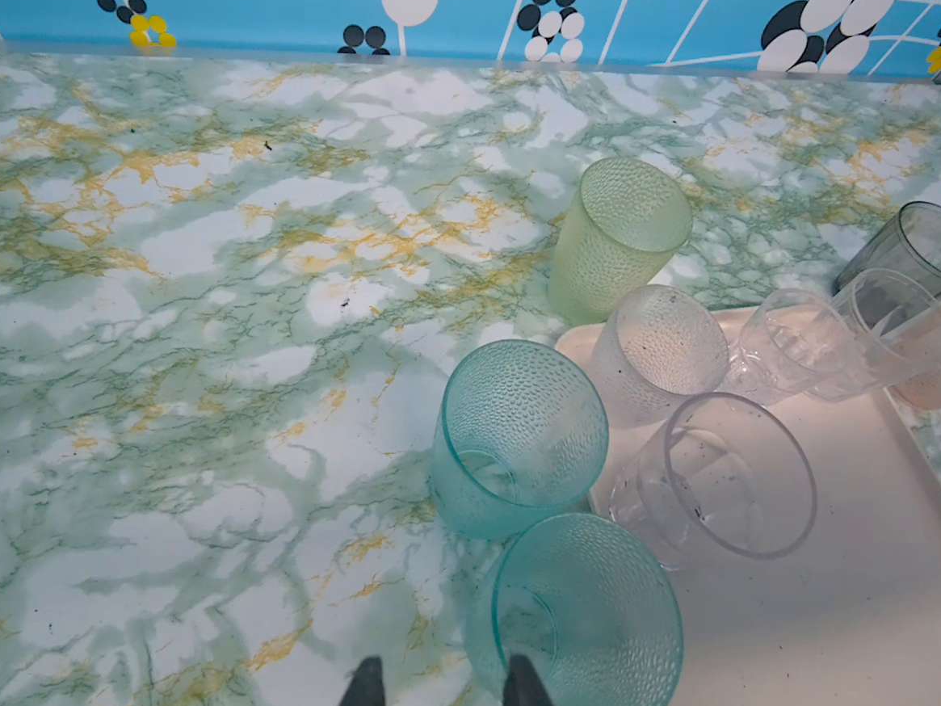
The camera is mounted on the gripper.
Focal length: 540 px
Turn this photo upside down. Is the gripper then to the right or left of the pale green tumbler at 631,213?
right
Suppose a robot must pull the pale green tumbler at 631,213, not push it, so it ends up further off-centre in the image. Which side of the pale green tumbler at 631,213 should the gripper hold, left or right?
right
If this image were projected onto a see-through screen, is the tray at 836,637 on the left or right for viewers behind the screen?
left
